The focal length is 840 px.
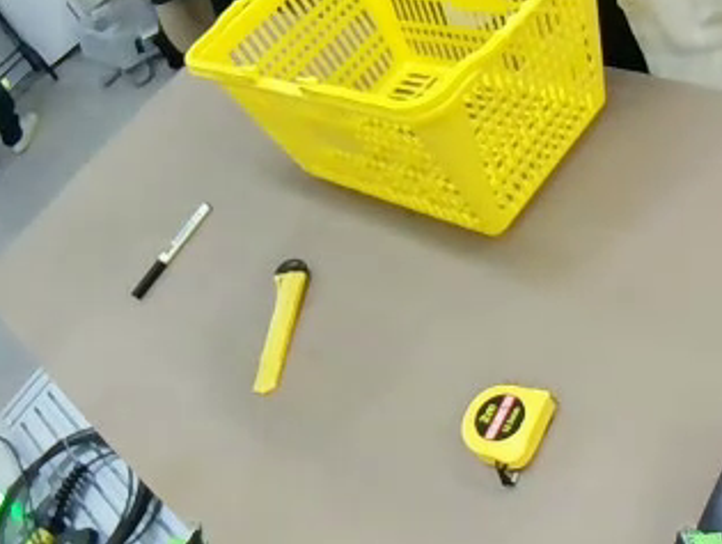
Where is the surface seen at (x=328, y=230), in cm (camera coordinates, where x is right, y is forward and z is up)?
(-3.5, 90.4, 4.5)

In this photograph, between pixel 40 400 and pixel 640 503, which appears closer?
pixel 640 503

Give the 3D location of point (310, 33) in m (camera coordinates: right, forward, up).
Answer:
(-0.055, 0.858, 0.251)

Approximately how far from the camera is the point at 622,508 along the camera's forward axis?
53.3 cm

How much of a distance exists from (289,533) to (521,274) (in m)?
0.297

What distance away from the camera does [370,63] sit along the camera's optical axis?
36.06 inches

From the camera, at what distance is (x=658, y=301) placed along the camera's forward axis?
0.617 meters

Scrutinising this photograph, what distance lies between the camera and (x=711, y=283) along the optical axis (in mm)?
596

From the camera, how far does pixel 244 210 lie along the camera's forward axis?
1.024 meters

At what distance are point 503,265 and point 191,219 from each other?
19.29 inches

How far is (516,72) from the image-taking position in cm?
62.4

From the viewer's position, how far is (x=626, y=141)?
0.734 m

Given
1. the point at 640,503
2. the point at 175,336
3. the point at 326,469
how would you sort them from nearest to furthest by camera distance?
the point at 640,503, the point at 326,469, the point at 175,336

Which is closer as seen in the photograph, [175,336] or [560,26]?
[560,26]

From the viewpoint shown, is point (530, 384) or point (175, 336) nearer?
point (530, 384)

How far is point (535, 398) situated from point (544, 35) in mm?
278

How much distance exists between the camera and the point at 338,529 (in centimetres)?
65.5

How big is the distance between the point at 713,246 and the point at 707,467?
0.187m

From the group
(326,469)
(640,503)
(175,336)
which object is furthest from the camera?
(175,336)

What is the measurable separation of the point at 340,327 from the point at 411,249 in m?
0.102

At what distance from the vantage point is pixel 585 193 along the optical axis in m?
0.722

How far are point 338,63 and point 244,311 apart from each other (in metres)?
0.288

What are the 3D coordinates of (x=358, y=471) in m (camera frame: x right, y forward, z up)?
(-0.003, 0.683, -0.166)
